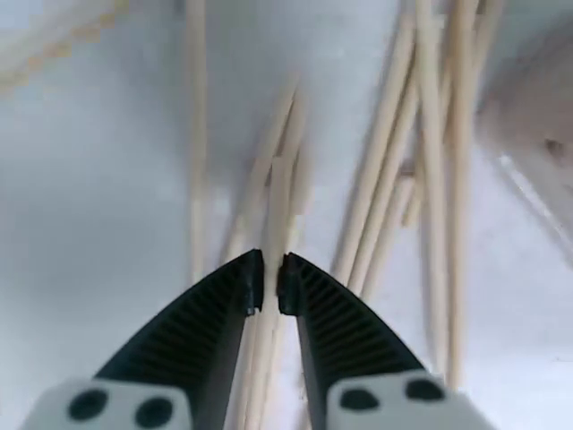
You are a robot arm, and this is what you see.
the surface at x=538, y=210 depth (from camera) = 5.8 inches
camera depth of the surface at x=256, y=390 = 6.8 inches
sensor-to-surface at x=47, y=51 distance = 5.3 inches
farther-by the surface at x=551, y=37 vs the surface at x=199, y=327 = 1.4 inches
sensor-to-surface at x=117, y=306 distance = 6.4 inches
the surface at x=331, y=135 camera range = 5.6 inches
